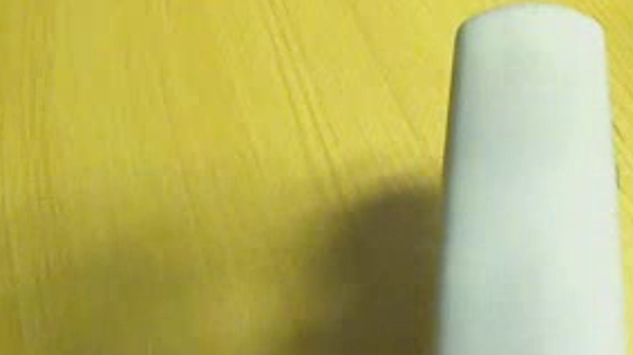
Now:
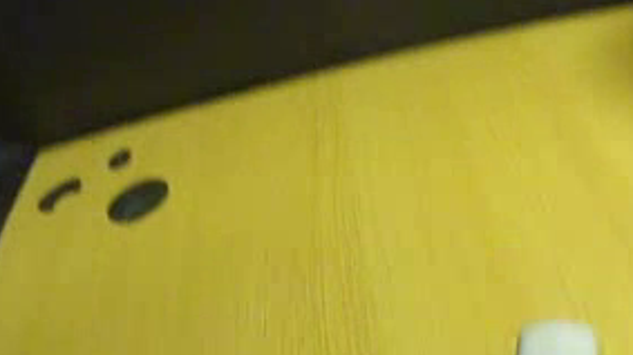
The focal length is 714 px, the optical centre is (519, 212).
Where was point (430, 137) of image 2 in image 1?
out of view
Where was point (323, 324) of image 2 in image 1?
[18, 175]
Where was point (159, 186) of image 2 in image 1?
out of view
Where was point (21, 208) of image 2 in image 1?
out of view
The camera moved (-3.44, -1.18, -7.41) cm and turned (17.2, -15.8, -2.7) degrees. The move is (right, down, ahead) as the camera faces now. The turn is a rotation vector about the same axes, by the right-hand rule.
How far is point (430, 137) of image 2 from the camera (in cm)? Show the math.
In image 1: out of view, so can't triangulate
Depth ≈ 49.8 cm
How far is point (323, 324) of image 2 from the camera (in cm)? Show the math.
In image 1: (18, 175)
Lens distortion: too large to triangulate
Depth ≈ 37.7 cm
